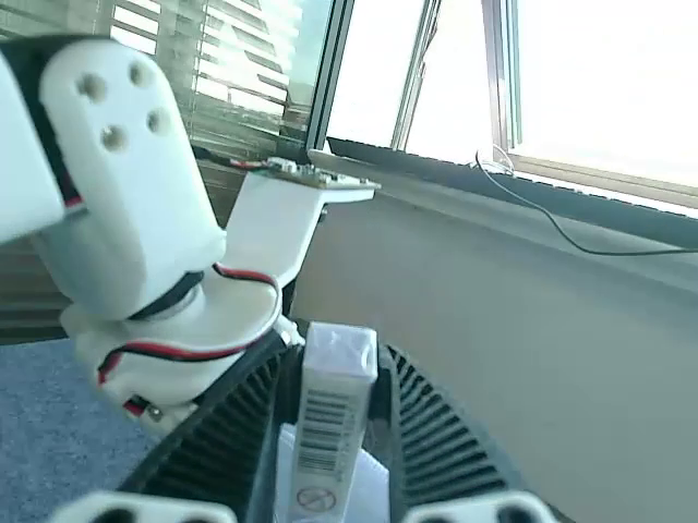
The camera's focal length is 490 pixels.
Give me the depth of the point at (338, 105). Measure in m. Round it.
around 0.78 meters
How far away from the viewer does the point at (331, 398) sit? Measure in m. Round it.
around 0.12 meters
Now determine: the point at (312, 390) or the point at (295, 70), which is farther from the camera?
the point at (295, 70)
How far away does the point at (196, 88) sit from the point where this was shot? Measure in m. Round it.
around 0.66 meters
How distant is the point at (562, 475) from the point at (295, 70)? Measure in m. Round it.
around 0.63 meters
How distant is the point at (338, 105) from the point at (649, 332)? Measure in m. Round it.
around 0.55 meters
